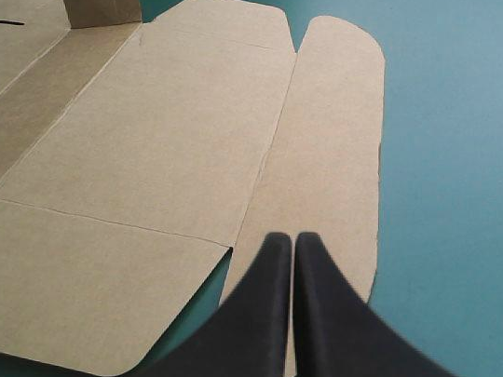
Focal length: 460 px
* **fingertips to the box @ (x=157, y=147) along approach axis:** 27 centimeters
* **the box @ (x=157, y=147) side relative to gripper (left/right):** left
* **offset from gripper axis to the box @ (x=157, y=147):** left 11 centimeters and down 7 centimeters
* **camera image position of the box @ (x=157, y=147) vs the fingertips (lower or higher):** higher
